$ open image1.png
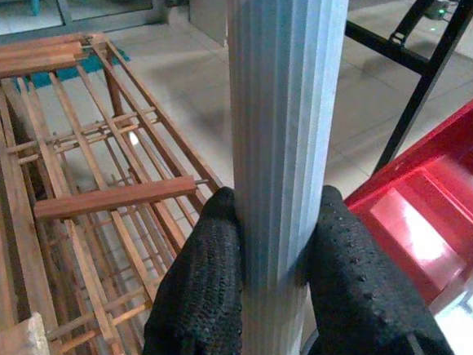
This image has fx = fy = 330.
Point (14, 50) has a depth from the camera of 23.0 inches.
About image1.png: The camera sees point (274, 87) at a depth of 2.4 inches.
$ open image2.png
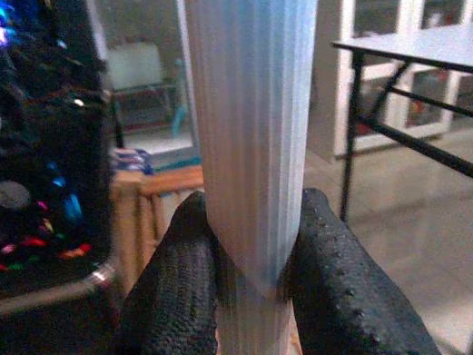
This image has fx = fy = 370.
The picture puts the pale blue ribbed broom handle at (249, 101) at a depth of 2.4 inches.
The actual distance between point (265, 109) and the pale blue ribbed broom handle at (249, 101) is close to 0.1 inches.
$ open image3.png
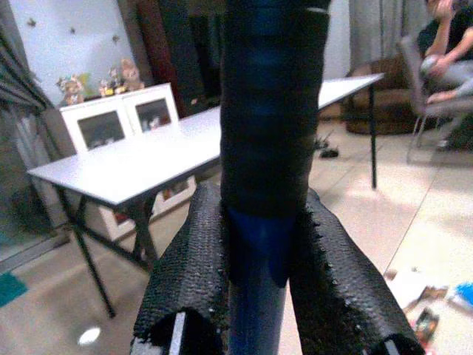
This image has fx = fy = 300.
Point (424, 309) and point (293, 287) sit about 47.0 inches from each other.
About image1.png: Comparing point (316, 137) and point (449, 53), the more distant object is point (449, 53).
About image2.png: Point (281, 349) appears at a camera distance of 4.0 inches.
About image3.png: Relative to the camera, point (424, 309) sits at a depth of 39.6 inches.
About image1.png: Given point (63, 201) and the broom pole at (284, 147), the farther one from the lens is point (63, 201).
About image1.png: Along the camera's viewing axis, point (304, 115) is 2.5 inches out.
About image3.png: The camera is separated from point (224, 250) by 2.6 inches.
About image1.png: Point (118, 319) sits 12.0 inches from the camera.
